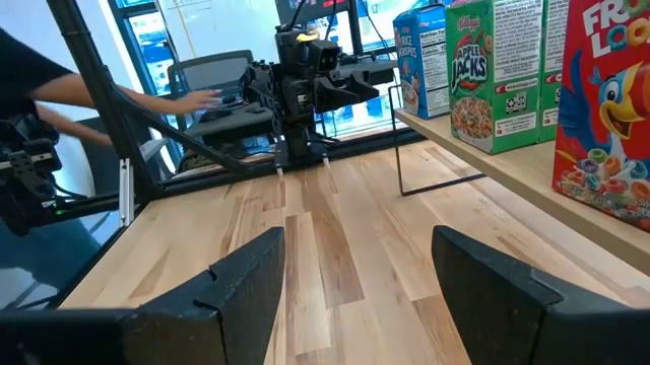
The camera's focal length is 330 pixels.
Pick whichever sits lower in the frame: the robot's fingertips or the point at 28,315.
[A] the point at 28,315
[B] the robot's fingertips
[A] the point at 28,315
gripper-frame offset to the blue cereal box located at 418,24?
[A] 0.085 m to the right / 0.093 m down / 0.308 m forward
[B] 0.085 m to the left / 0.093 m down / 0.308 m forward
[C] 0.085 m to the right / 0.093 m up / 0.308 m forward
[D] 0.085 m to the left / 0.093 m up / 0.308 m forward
[C] 0.085 m to the right / 0.093 m up / 0.308 m forward
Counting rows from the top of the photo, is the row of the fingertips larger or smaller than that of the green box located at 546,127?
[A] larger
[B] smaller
[A] larger
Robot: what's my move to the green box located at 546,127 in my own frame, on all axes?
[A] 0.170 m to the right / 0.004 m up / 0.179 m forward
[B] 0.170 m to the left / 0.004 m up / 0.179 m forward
[A] 0.170 m to the right / 0.004 m up / 0.179 m forward
